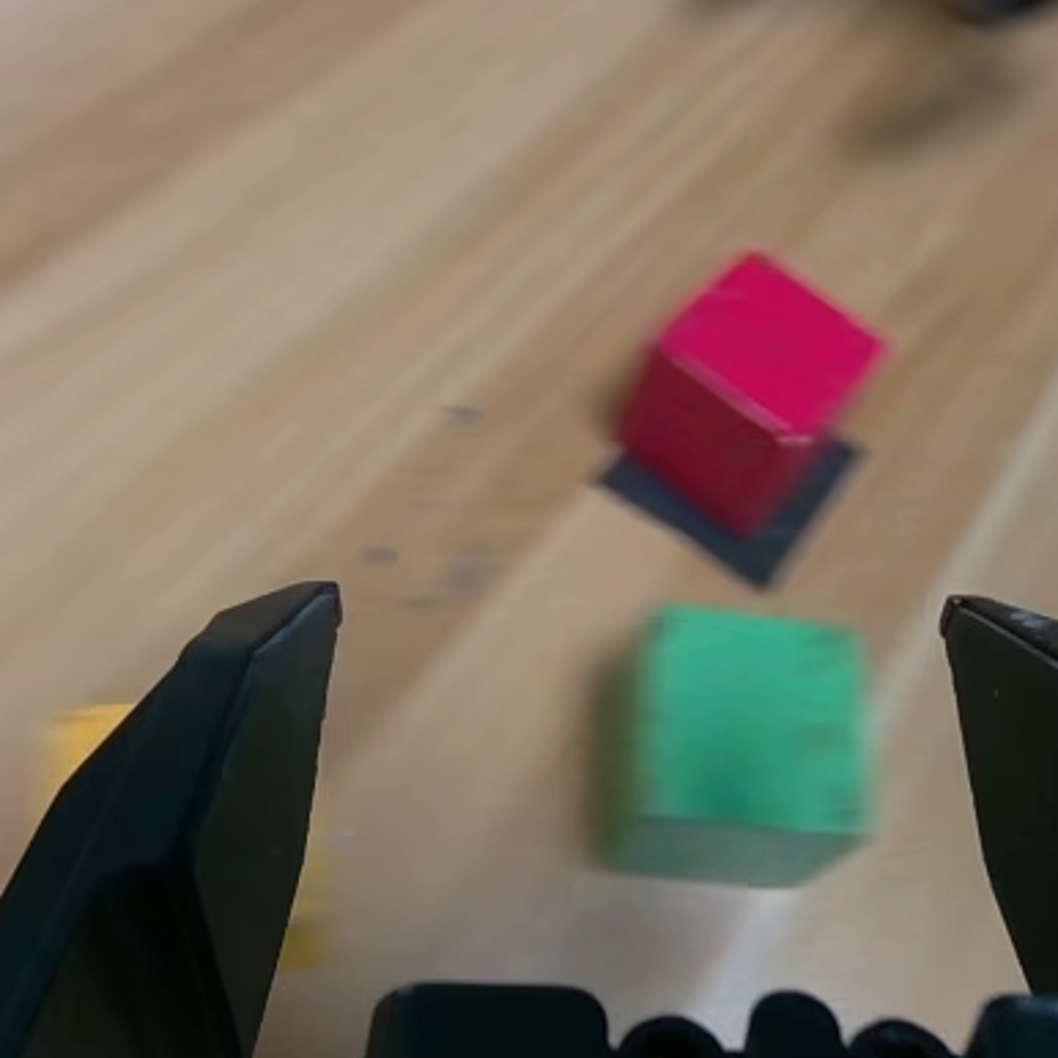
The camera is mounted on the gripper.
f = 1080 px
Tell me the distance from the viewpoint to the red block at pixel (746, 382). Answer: 8.7in
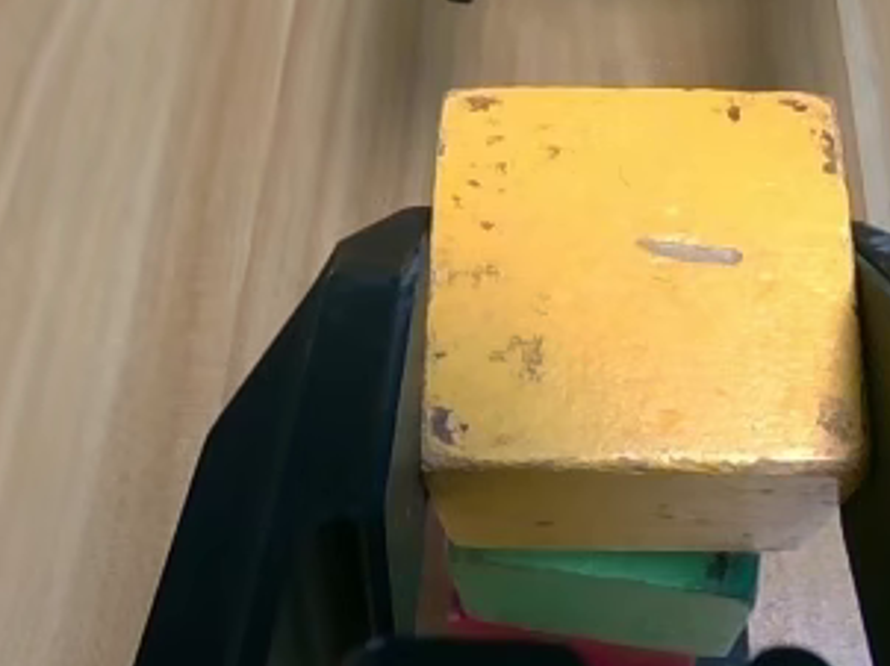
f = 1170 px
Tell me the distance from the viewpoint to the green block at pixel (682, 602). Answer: 5.1in
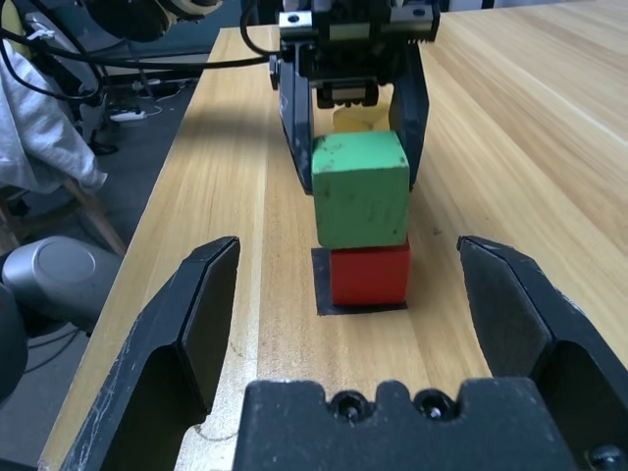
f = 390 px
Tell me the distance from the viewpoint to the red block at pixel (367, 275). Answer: 7.7in
